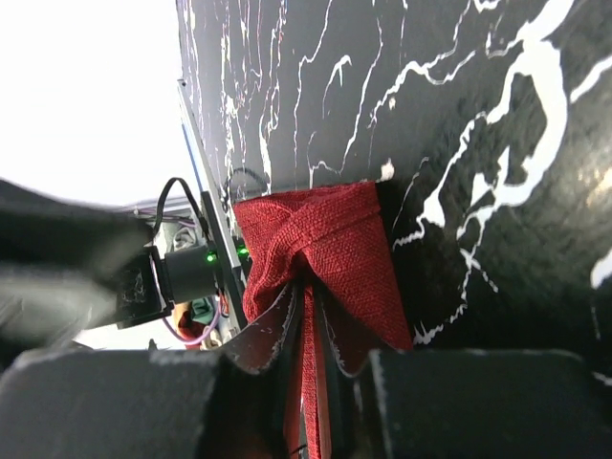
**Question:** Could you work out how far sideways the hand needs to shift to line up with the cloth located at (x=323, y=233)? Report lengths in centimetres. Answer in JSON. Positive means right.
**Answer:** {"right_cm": 0.6}

